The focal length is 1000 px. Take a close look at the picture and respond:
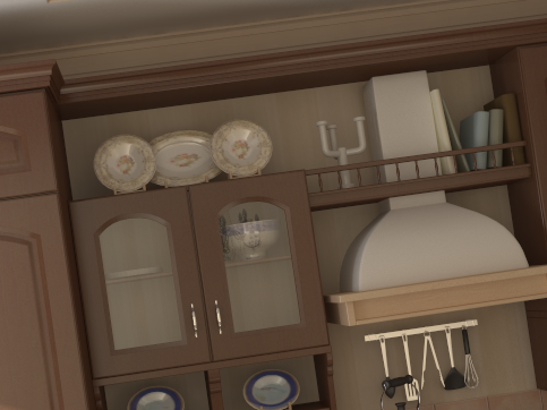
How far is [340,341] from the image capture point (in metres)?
3.69

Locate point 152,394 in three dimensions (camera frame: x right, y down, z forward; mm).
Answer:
(-426, 667, 3485)

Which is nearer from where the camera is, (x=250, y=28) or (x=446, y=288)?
(x=446, y=288)

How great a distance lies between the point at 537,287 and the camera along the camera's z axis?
3.37 meters

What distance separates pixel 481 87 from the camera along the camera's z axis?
3.84 metres

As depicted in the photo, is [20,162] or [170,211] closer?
[20,162]

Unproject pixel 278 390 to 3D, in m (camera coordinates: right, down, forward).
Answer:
(0.02, 0.65, 3.52)

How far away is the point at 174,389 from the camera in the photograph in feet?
11.8

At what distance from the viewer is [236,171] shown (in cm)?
348

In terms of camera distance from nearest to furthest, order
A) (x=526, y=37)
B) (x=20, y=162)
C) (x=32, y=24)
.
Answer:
(x=20, y=162) → (x=32, y=24) → (x=526, y=37)

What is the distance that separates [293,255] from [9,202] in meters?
0.97

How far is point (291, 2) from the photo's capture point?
354 cm

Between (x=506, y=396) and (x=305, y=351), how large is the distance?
871 mm

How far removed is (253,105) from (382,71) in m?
0.48

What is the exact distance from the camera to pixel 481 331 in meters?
3.76

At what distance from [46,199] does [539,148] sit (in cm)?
169

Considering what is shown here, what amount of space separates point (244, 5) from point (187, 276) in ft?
3.11

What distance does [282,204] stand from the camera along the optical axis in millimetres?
3408

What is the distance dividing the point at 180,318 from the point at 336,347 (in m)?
0.67

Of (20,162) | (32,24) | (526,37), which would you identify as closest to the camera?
(20,162)

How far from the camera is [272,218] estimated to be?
3.41 metres

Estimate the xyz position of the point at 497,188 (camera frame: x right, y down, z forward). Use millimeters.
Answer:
(833, -58, 3818)
